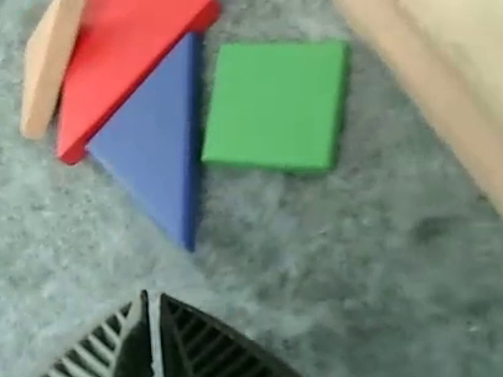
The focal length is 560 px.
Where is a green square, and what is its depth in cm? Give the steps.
Location: (279, 103)
Edges: (210, 96), (344, 107)
Size in the image = √((344 - 210)² + (107 - 96)²) = 134 px
Physical size ≈ 3.6 cm
Distance from the camera = focal length · physical size / size in the image = 560 · 3.6 / 134 = 15.0 cm
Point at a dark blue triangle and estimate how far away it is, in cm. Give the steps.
Location: (155, 145)
Edges: (91, 140), (200, 142)
Size in the image = √((200 - 91)² + (142 - 140)²) = 109 px
Physical size ≈ 3.3 cm
Distance from the camera = focal length · physical size / size in the image = 560 · 3.3 / 109 = 17.0 cm
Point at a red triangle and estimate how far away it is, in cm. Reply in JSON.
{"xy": [126, 21], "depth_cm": 16.7}
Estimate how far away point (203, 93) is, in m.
0.16
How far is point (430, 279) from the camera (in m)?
0.14
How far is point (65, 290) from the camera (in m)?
0.17
